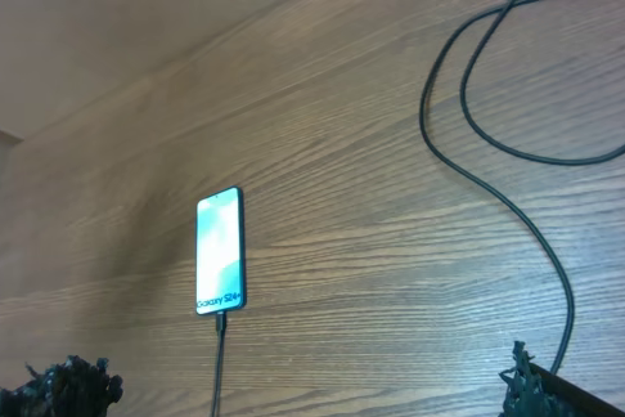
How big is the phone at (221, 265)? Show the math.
Physical span ≈ 15.6 cm
Edge pixels: (221, 192), (221, 310)
Span in the image = 310 - 192 = 118 px
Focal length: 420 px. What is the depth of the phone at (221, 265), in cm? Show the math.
Distance from the camera = focal length · physical span / span in the image = 420 · 15.6 / 118 = 55.5 cm
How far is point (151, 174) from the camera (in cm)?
66.2
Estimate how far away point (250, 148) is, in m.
0.564
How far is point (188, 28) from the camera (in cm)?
66.9
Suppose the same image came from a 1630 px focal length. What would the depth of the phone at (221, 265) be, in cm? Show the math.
Distance from the camera = focal length · physical span / span in the image = 1630 · 15.6 / 118 = 215.5 cm
